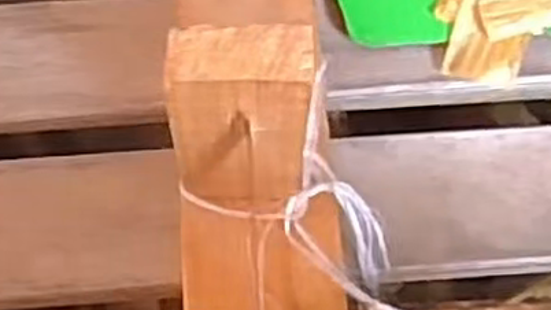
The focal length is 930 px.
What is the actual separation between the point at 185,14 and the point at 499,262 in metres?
0.160

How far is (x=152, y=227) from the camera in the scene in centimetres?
36.8

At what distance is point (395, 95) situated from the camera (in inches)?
15.69

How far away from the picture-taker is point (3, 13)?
40.1 cm

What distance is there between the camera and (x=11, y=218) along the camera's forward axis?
35.9cm

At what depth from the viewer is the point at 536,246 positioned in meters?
0.381

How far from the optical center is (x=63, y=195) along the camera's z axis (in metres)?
0.366

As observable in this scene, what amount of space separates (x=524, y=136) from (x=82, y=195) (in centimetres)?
18.4

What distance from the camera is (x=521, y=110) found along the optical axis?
1.751ft

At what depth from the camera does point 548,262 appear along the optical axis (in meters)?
0.380

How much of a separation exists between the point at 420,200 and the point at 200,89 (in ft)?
0.486

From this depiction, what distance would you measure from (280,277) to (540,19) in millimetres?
161

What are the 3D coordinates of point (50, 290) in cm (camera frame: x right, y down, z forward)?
(-8.7, 5.2, 35.6)

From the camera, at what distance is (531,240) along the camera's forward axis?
0.382m

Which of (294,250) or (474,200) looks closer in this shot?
(294,250)

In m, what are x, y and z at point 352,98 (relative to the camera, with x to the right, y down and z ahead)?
(0.033, -0.024, 0.398)

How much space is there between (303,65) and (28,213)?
154mm

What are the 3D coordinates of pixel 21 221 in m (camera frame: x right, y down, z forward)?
(-0.100, 0.026, 0.359)
